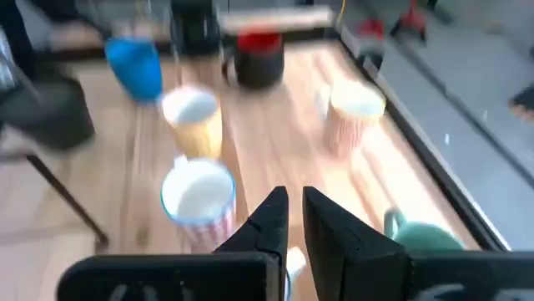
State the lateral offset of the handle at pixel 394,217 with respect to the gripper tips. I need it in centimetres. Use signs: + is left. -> -14.0
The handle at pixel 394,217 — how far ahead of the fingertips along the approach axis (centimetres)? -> 19.1
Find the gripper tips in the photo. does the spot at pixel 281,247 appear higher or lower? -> lower
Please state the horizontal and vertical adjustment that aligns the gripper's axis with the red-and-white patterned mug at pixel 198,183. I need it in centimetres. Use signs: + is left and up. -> (10.4, -10.4)
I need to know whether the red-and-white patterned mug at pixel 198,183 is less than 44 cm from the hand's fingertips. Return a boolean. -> true
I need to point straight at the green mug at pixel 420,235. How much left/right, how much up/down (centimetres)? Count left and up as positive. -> (-16.1, -14.7)
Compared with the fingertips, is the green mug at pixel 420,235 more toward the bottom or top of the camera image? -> bottom
